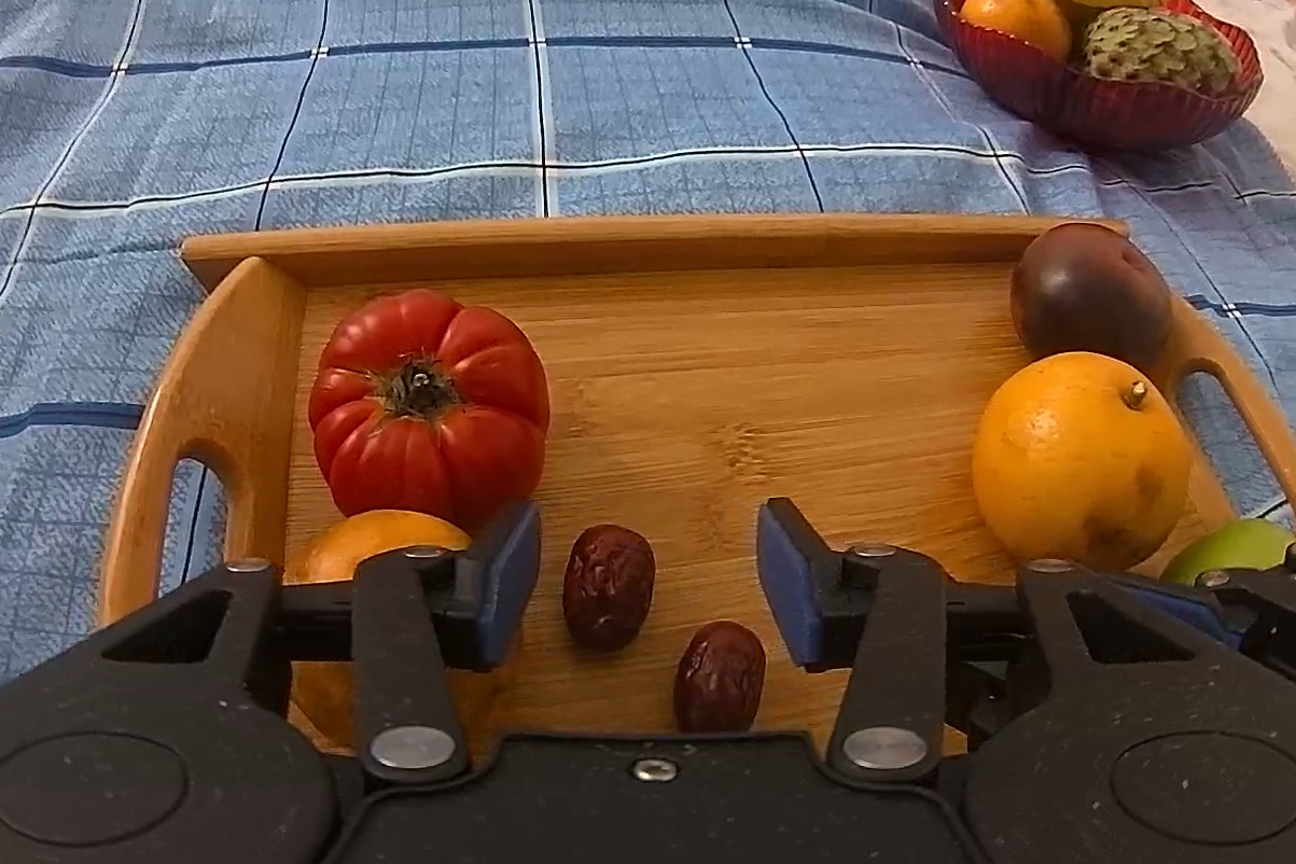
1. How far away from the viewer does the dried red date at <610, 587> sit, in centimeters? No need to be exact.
18 centimeters from the camera.
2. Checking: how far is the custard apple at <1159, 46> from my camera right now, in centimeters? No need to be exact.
Estimated at 35 centimeters.
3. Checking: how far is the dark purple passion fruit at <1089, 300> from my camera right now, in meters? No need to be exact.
About 0.25 meters.
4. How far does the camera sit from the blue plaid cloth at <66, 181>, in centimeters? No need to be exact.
Around 26 centimeters.
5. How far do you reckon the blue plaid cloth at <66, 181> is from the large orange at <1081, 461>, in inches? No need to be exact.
Roughly 15 inches in a straight line.
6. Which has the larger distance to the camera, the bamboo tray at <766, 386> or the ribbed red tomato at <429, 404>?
It's the bamboo tray.
